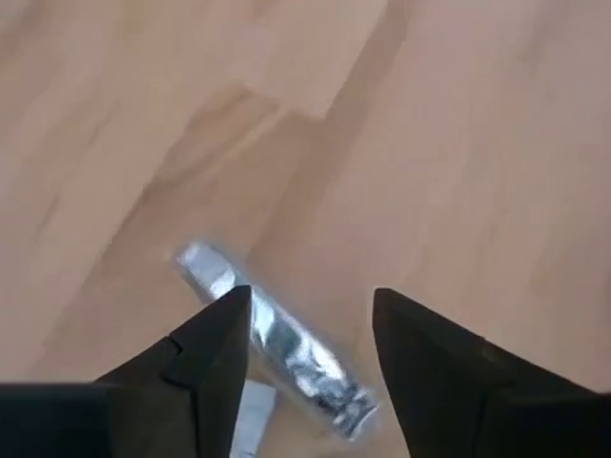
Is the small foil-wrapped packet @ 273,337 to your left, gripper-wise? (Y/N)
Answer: Y
